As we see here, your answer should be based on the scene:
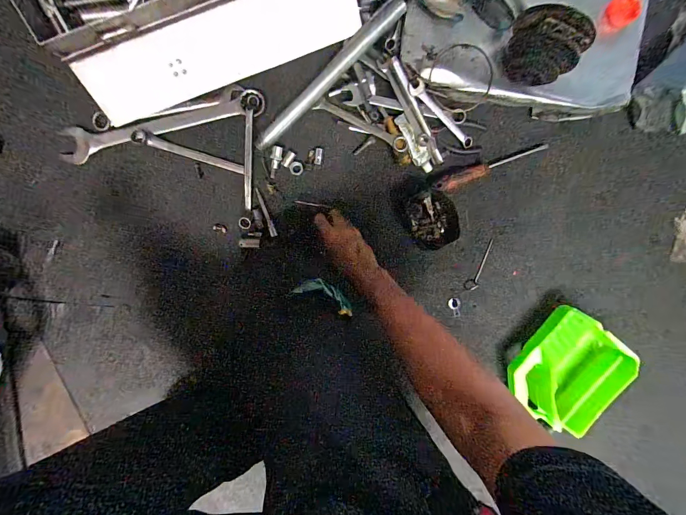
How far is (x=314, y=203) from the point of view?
1.907ft

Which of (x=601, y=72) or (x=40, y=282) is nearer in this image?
(x=601, y=72)

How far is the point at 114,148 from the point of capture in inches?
22.49

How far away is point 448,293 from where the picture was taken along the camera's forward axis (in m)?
0.632

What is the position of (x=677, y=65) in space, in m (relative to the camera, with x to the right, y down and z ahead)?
(0.523, -0.300, 0.507)

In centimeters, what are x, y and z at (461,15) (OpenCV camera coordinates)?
(18.9, -38.6, 51.8)

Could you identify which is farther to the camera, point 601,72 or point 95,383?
point 95,383

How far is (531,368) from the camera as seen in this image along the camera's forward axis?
589 mm

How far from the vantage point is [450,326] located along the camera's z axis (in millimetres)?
630

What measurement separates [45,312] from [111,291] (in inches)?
4.92

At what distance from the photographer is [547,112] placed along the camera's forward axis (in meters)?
0.572

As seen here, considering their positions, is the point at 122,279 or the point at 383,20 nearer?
the point at 383,20

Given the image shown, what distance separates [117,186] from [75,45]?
0.216 m

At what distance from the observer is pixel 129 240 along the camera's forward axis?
1.952 feet

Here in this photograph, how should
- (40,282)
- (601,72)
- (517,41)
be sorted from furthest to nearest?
(40,282), (601,72), (517,41)

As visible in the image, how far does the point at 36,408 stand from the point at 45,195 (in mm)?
397

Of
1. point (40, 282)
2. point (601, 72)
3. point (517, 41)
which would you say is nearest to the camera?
point (517, 41)

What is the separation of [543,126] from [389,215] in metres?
0.319

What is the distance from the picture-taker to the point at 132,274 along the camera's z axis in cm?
60.2

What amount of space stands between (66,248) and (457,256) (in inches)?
28.69

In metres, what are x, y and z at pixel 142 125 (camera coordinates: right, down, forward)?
(-0.345, -0.227, 0.559)

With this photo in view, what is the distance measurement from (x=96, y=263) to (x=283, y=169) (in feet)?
1.281

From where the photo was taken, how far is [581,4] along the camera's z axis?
0.510m
